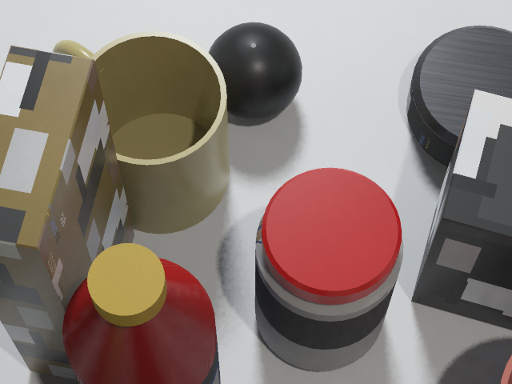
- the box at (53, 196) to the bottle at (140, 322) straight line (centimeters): 6.2
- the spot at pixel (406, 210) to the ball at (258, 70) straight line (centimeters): 11.8
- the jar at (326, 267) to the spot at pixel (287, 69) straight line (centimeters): 16.3
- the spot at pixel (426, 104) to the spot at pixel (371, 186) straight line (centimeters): 12.9
